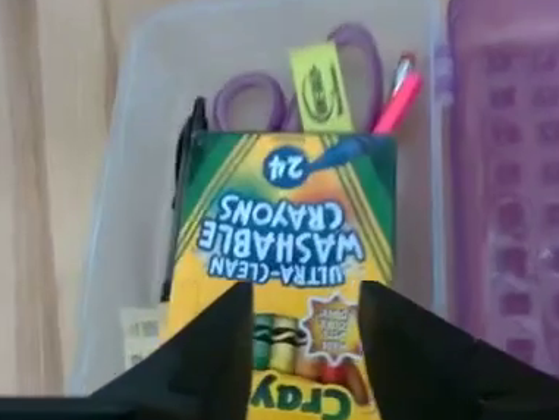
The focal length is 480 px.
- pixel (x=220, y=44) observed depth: 222mm
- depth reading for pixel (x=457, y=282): 181mm
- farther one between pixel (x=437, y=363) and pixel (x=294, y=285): Pixel (x=294, y=285)
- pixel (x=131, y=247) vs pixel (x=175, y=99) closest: Pixel (x=131, y=247)
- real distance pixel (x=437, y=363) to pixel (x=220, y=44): 190mm
